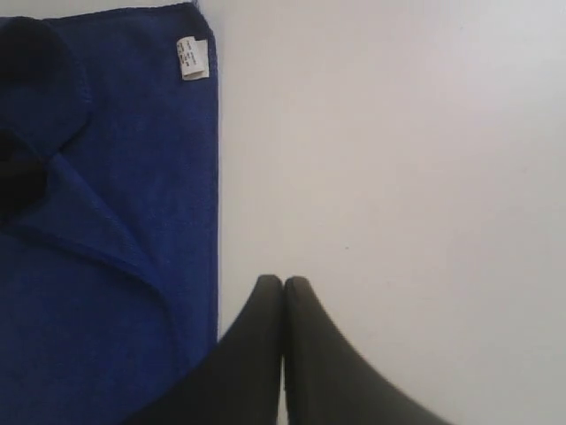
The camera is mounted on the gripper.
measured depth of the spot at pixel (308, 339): 8.4cm
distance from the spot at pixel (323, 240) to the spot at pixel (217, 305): 6.9cm
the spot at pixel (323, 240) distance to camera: 24.8cm
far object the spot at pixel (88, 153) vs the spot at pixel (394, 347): the spot at pixel (88, 153)
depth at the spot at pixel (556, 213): 23.8cm
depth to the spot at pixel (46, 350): 24.5cm
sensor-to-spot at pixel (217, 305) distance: 24.5cm
